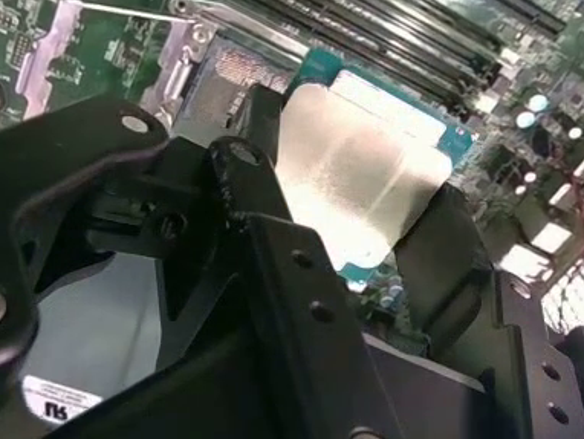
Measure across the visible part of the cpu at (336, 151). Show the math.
Actual span ≈ 4.3 cm
Edges: (282, 109), (419, 215)
Span in the image = sqrt((419 - 282)^2 + (215 - 109)^2) = 173 px
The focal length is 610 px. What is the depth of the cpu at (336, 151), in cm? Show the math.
Depth = focal length * actual span / span in the image = 610 * 4.3 / 173 = 15.2 cm
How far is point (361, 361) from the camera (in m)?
0.07
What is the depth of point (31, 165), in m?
0.08
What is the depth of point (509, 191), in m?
0.31
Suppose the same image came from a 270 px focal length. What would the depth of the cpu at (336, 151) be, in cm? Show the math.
Depth = focal length * actual span / span in the image = 270 * 4.3 / 173 = 6.7 cm
